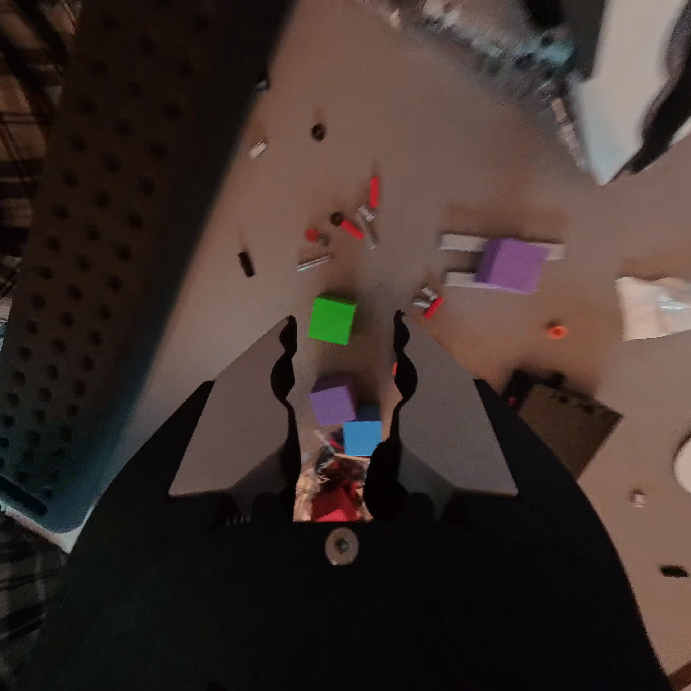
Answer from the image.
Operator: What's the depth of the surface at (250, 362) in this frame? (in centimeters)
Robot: 9.8
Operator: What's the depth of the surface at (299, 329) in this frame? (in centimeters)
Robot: 20.6
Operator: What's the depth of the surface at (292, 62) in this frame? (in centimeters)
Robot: 16.6
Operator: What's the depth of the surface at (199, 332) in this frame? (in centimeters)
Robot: 21.3
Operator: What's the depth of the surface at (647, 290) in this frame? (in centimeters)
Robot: 17.1
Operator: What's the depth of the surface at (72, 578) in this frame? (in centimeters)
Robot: 4.9
